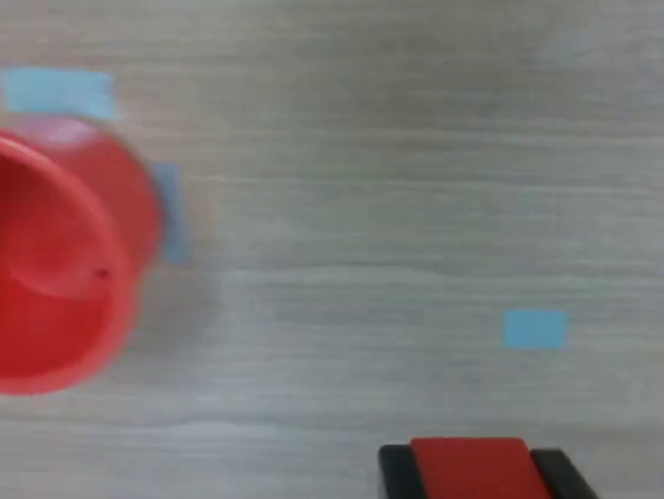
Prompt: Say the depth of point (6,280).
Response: 30.8 centimetres.

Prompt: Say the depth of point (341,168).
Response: 29.7 centimetres.

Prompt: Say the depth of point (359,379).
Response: 33.3 centimetres.

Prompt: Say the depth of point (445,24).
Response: 27.5 centimetres.

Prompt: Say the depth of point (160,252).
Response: 31.3 centimetres.

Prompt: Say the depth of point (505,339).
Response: 32.2 centimetres.

